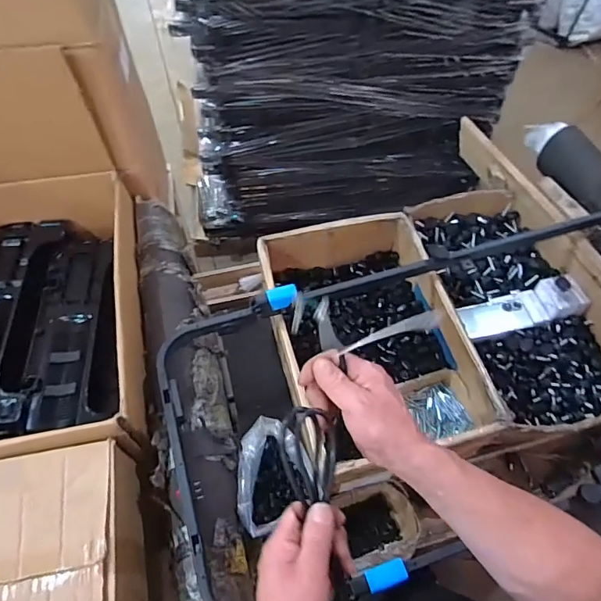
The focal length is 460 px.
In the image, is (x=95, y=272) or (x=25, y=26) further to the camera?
(x=95, y=272)

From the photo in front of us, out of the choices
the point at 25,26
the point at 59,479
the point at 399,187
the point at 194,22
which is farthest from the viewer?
the point at 399,187

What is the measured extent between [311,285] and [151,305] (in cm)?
37.4

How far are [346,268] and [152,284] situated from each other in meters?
0.458

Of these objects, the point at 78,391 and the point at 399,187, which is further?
the point at 399,187

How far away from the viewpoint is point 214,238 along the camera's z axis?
1.976 meters

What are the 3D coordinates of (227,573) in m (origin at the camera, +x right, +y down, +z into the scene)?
(-0.105, 0.396, 0.646)

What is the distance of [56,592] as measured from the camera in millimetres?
593

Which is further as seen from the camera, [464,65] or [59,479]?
[464,65]

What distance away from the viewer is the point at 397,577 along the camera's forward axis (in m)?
0.578

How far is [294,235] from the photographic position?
1006mm

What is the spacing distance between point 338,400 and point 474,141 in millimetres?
999

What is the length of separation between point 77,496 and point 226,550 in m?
0.228

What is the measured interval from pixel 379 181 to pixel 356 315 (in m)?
1.249

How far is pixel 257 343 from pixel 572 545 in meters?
0.723

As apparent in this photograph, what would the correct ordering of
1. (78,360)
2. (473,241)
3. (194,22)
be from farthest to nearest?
(194,22)
(473,241)
(78,360)

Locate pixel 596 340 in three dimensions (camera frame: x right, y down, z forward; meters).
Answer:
(0.643, 0.090, 0.989)

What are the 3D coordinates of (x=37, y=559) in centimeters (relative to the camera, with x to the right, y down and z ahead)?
(-35.8, 35.5, 61.5)

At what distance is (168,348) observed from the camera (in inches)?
31.43

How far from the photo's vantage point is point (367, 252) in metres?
1.119

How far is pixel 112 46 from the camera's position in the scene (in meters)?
0.923

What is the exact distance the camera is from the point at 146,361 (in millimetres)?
855

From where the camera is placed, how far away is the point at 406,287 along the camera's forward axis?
3.502 feet
